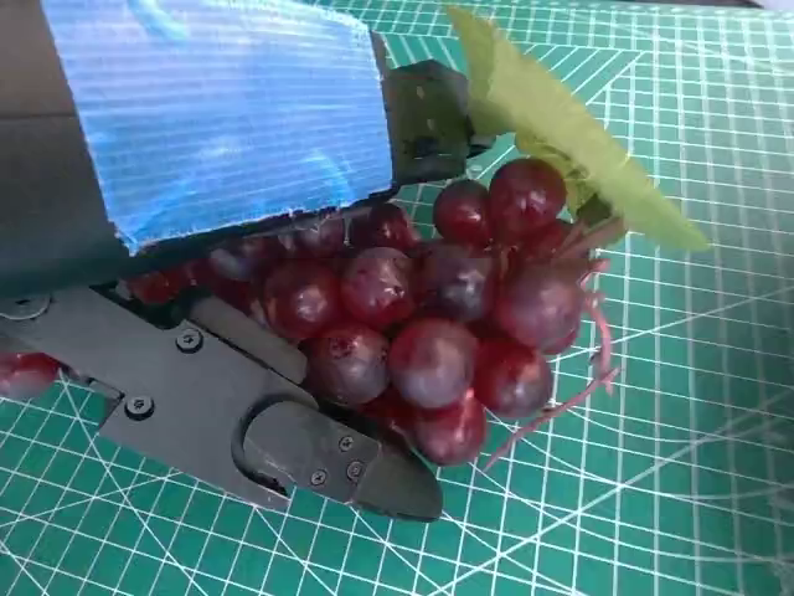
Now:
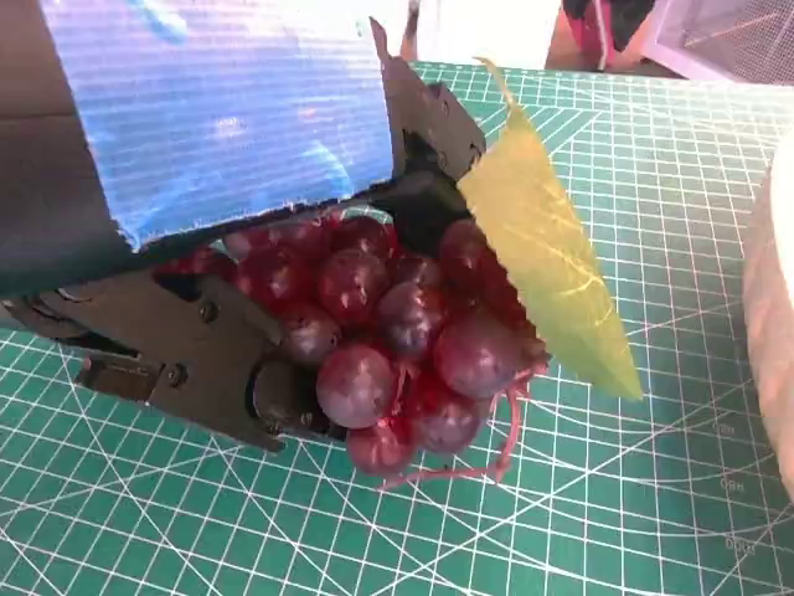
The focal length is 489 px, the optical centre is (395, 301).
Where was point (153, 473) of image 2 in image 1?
[153, 482]
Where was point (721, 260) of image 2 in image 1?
[781, 235]
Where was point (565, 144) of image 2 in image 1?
[600, 94]
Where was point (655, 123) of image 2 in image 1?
[706, 65]
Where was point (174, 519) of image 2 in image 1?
[177, 533]
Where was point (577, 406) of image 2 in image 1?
[610, 410]
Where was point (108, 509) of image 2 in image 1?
[108, 522]
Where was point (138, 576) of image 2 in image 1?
[142, 595]
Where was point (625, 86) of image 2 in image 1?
[673, 19]
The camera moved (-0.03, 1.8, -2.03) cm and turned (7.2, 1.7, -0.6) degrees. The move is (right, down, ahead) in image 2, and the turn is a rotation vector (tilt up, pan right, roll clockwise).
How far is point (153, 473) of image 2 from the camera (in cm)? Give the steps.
In image 1: (153, 482)
Lens distortion: small
Without the rotation = (153, 482) rotated by (-7.2, -1.7, 0.6) degrees = (118, 556)
Disparity in y = 556 - 473 = 83 px
Pixels from centre = 556 - 301 = 255 px
Depth = (focal length * move down - pixels from centre * move ahead) / disparity = (489 * 1.8 - 255 * (-2.03)) / 83 = (880.2 - (-517.65)) / 83 = 1397.85 / 83 = 16.8 cm
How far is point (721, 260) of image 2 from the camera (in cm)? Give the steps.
In image 1: (781, 235)
Lens distortion: small
Without the rotation = (781, 235) rotated by (-7.2, -1.7, 0.6) degrees = (755, 301)
Disparity in y = 301 - 260 = 41 px
Pixels from centre = 301 - 301 = 0 px
Depth = (focal length * move down - pixels from centre * move ahead) / disparity = (489 * 1.8 - 0 * (-2.03)) / 41 = (880.2 - 0) / 41 = 880.2 / 41 = 21.5 cm
